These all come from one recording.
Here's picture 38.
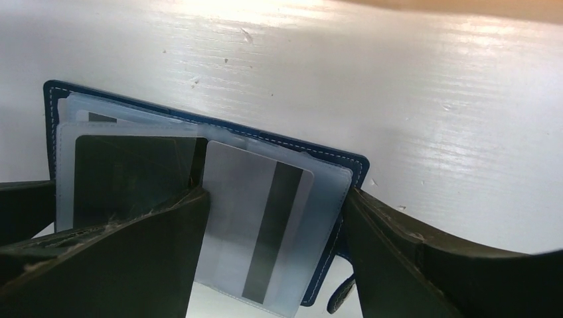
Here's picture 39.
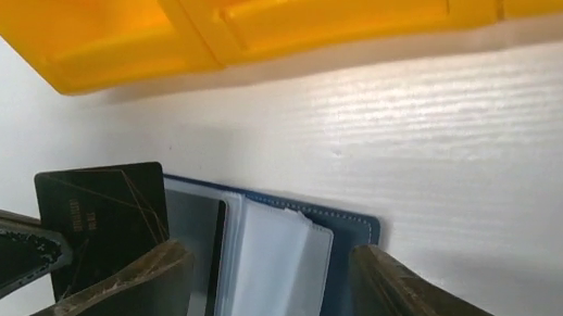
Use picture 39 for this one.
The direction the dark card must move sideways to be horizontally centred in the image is right.
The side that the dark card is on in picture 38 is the left.
